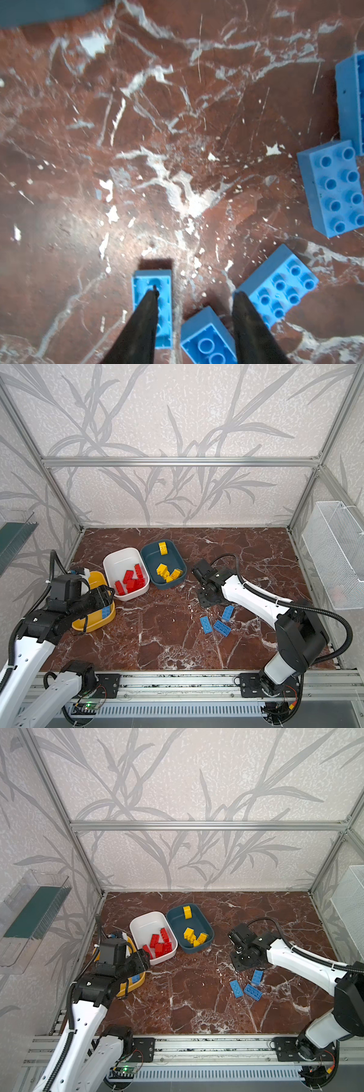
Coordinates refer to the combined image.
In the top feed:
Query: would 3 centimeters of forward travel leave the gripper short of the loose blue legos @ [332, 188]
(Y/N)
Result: Y
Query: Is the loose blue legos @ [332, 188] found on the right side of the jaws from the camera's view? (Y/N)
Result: Y
